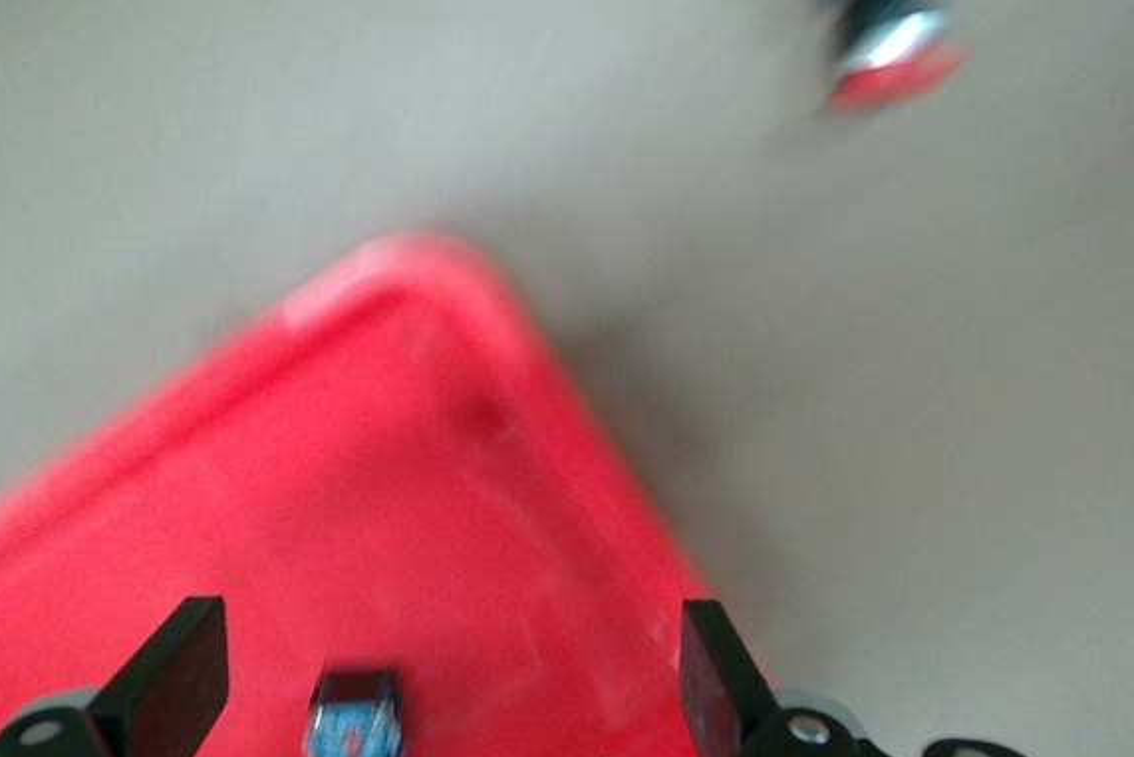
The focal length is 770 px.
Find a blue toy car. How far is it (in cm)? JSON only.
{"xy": [352, 734], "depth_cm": 29.6}
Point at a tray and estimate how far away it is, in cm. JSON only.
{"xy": [261, 495], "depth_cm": 30.5}
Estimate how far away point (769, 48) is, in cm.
27.8
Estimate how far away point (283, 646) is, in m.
0.32
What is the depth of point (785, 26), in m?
0.28
